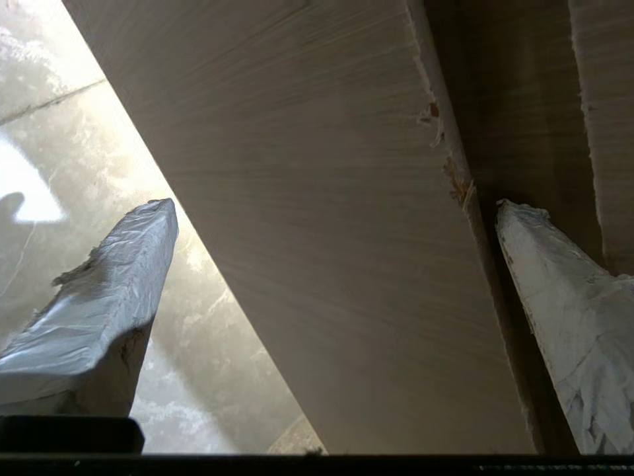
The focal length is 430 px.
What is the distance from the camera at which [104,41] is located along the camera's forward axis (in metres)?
0.244

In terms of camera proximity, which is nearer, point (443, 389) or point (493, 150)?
point (493, 150)

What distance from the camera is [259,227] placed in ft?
0.710

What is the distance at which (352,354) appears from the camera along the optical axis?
219 mm

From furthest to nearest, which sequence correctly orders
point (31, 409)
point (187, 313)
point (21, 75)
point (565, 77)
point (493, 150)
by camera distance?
point (187, 313) → point (21, 75) → point (493, 150) → point (565, 77) → point (31, 409)

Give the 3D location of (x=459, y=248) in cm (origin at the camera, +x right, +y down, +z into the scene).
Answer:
(4.1, 0.3, 12.4)

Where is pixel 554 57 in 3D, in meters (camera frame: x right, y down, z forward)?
(0.050, -0.038, 0.090)

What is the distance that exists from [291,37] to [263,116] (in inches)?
1.51

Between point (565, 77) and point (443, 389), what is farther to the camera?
point (443, 389)

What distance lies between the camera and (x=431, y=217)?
12.5cm

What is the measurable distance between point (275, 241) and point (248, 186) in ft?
0.104

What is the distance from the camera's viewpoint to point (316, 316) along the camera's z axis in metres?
0.227

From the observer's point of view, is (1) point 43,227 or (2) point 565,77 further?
(1) point 43,227

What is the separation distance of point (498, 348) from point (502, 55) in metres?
0.088

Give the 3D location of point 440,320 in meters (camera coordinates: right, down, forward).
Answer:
(0.043, 0.029, 0.150)

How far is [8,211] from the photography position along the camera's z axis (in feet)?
1.376

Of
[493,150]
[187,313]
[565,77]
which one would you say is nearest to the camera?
[565,77]

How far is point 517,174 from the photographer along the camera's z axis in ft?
0.364

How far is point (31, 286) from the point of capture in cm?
43.8

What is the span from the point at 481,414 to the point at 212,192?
17.0 centimetres

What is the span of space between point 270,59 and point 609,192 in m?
0.101

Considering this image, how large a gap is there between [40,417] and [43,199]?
459 millimetres

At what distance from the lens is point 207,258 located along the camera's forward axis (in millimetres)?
557
